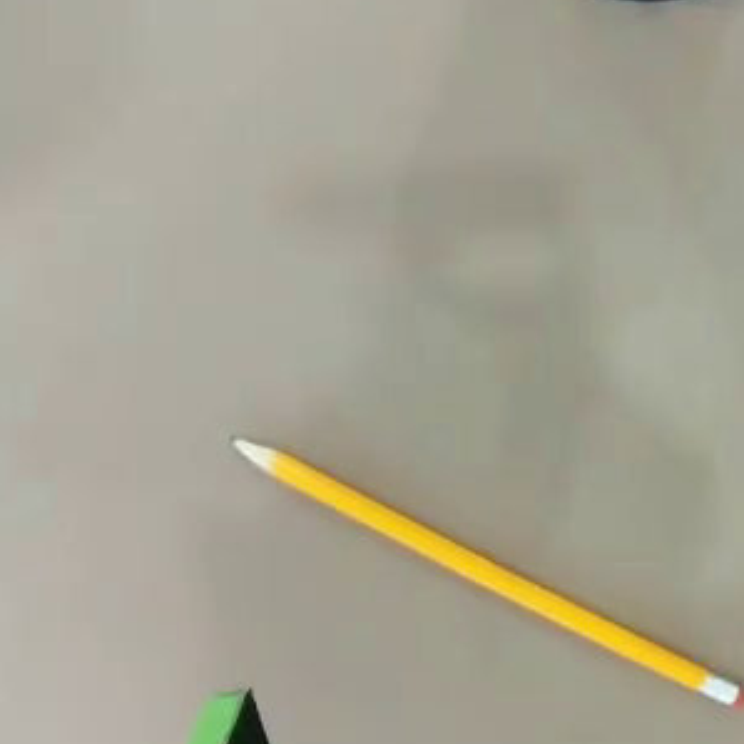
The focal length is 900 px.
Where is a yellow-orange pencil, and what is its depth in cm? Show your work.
Location: (282, 466)
Edge pixels: (234, 443), (743, 704)
Span in pixels = sqrt((743 - 234)^2 + (704 - 443)^2) = 572 px
True span: about 18.7 cm
Depth = focal length * true span / span in pixels = 900 * 18.7 / 572 = 29.4 cm
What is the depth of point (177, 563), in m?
0.28
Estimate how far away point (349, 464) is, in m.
0.28
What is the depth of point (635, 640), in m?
0.28
